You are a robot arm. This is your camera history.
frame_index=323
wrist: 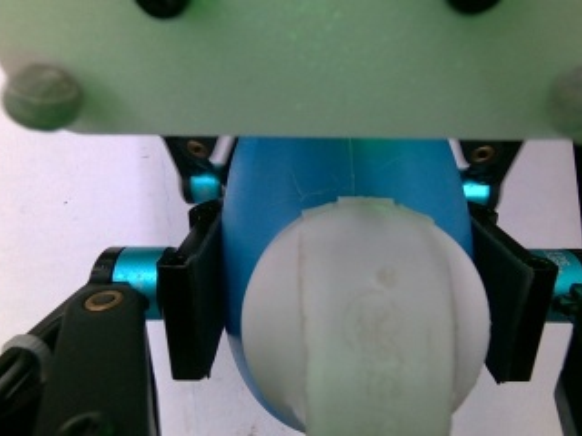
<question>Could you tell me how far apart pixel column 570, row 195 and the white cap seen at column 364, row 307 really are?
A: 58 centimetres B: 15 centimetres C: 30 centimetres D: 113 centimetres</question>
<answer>C</answer>
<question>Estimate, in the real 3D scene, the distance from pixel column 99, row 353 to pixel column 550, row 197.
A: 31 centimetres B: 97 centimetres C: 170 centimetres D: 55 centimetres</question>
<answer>A</answer>
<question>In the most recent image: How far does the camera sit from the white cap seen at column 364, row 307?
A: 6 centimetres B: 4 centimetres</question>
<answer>A</answer>
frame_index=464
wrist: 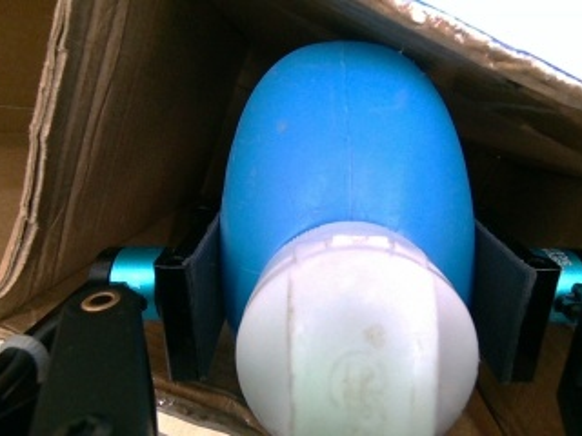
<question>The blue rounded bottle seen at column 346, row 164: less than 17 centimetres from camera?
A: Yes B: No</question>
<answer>A</answer>
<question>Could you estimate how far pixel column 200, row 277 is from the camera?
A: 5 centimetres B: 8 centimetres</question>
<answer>B</answer>
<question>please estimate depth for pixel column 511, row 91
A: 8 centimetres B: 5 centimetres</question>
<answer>A</answer>
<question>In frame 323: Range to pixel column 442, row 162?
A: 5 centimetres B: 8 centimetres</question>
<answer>B</answer>
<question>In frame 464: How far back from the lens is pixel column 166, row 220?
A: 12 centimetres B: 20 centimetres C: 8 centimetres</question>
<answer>B</answer>
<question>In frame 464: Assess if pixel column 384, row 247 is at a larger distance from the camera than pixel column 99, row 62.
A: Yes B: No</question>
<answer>B</answer>
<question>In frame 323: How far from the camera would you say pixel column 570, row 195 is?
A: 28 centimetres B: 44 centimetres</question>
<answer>A</answer>
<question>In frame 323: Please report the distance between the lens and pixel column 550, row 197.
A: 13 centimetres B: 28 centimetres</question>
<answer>B</answer>
